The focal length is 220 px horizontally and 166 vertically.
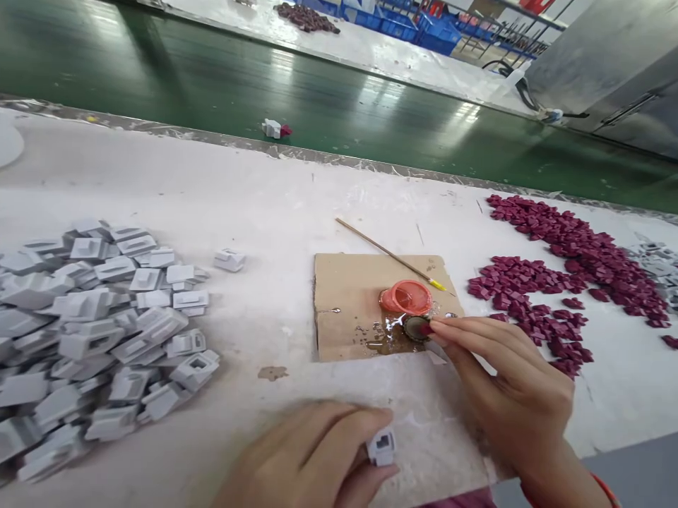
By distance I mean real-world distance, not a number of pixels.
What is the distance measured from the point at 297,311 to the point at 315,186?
191 millimetres

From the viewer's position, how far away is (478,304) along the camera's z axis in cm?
24.7

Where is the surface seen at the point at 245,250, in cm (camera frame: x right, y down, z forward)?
(-8.7, -0.4, 20.1)

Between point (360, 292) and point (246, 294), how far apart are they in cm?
10.2

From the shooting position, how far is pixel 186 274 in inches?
6.27

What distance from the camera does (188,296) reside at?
152 mm

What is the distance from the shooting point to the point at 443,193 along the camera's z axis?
32.8 centimetres

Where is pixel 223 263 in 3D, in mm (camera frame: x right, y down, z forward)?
(-94, 11, 176)

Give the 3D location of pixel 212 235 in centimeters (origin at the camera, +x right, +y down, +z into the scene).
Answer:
(-11.7, -2.3, 20.0)

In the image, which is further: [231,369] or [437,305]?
[437,305]

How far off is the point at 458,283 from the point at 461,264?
1.39 inches

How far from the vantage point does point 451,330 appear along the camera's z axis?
167 mm

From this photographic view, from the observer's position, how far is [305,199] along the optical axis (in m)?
0.25

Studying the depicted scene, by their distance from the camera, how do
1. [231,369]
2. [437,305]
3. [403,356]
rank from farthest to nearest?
[437,305], [403,356], [231,369]

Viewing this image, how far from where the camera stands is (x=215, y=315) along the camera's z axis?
17.0 centimetres

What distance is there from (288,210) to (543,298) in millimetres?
346

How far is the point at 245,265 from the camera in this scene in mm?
194

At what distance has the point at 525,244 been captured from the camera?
1.067 feet

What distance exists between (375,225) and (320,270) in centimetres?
10.5

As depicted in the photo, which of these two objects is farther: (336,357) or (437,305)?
(437,305)

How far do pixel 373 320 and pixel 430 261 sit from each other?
11.1cm

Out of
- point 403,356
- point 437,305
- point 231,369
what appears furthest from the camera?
point 437,305
